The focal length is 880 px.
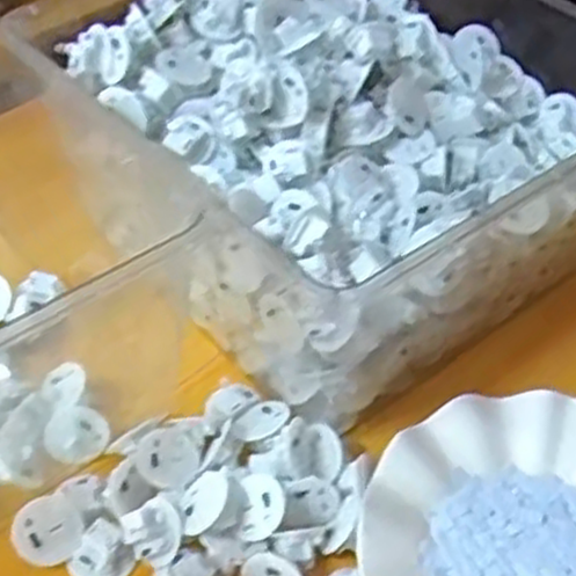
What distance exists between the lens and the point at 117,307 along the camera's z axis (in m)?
0.51

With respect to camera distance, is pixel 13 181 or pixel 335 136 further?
pixel 13 181

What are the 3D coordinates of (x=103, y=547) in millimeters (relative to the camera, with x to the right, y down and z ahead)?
(-89, 125, 424)

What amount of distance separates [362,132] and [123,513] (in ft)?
0.87

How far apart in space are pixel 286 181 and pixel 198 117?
2.89 inches

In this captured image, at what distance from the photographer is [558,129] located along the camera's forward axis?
1.851 feet

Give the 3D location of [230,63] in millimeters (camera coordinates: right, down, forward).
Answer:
(-34, -135, 542)

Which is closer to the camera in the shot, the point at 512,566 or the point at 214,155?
the point at 512,566

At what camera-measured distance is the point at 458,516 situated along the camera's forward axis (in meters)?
0.45

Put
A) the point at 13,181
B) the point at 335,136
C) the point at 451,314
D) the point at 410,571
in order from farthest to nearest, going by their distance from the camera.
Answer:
1. the point at 13,181
2. the point at 335,136
3. the point at 451,314
4. the point at 410,571

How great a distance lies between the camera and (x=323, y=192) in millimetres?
502

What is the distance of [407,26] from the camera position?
583 mm

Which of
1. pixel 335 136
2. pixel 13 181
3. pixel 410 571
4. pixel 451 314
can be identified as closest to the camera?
pixel 410 571

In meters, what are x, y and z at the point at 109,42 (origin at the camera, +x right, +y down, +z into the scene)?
(-0.104, -0.143, 0.531)

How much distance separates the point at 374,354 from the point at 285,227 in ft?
0.26

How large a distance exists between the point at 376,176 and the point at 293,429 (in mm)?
161

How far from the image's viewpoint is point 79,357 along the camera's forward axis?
19.93 inches

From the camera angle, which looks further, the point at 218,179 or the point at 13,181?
the point at 13,181

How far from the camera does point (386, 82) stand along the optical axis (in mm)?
576

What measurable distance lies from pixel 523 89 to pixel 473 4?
0.308ft

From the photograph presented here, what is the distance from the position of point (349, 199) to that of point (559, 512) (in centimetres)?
20.4

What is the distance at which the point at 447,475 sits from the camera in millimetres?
464

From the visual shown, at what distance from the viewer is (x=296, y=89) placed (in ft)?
1.72
